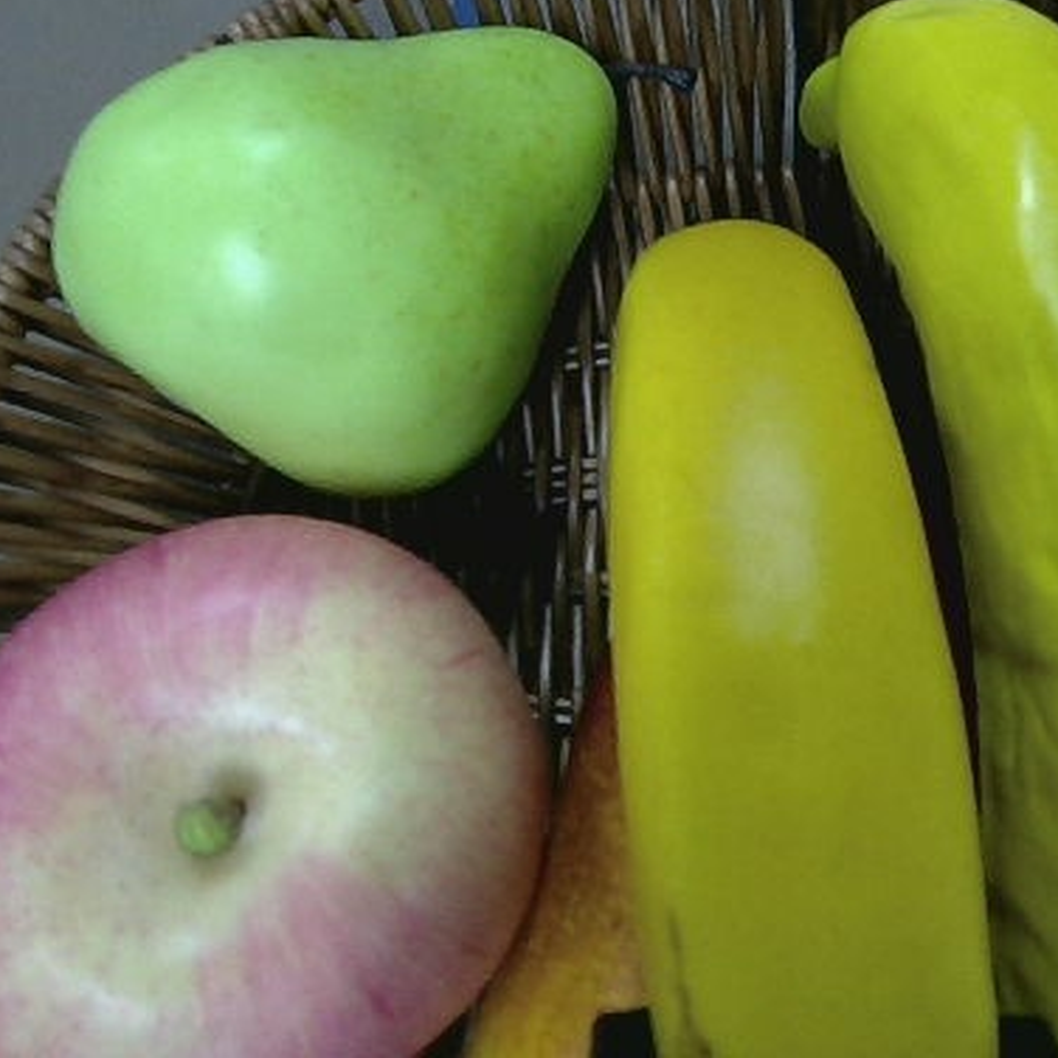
(1) Width across the green pear, please. Use cm. No need to be exact.
Solution: Around 7 centimeters.
(2) depth from camera for the green pear
Use cm. No need to be exact.
Solution: Around 18 centimeters.
(3) Need depth of the wicker basket from the camera. Use cm. No need to be exact.
Solution: Around 22 centimeters.
